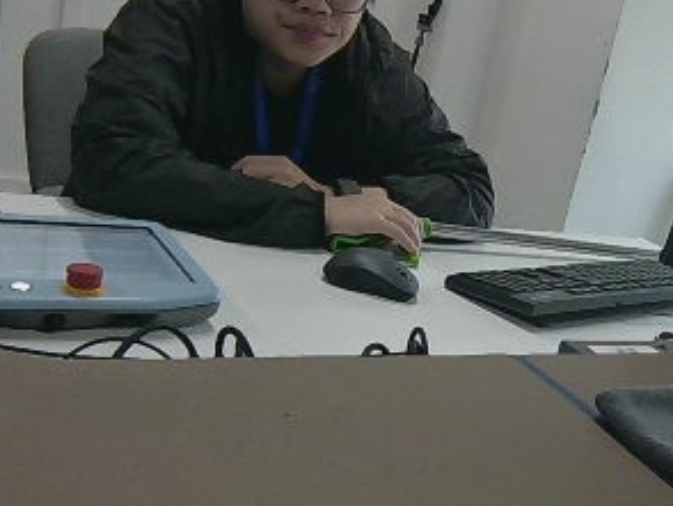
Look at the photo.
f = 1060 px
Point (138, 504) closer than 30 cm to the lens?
no
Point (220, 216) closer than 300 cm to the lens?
yes
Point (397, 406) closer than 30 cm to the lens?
no
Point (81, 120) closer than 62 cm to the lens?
no
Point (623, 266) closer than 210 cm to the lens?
yes
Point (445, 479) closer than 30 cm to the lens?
no
